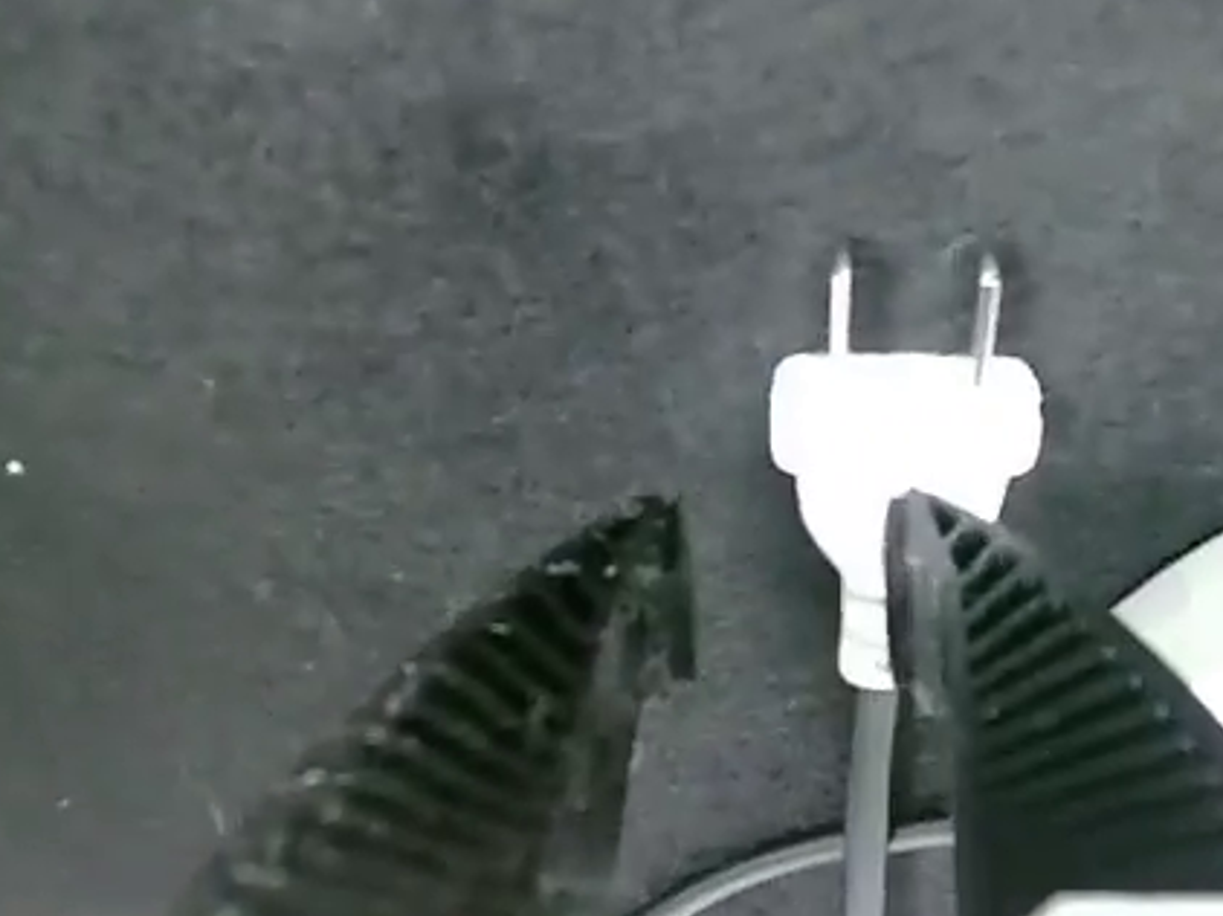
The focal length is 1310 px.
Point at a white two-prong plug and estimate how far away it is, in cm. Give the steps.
Position in the image: (870, 424)
Opposite edges: (783, 471), (1027, 471)
Apparent size = 1027 - 783 = 244 px
True size ≈ 2.2 cm
Depth = focal length · true size / apparent size = 1310 · 2.2 / 244 = 11.8 cm
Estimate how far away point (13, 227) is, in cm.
11.6
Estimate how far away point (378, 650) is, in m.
0.141
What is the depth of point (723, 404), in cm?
11.8
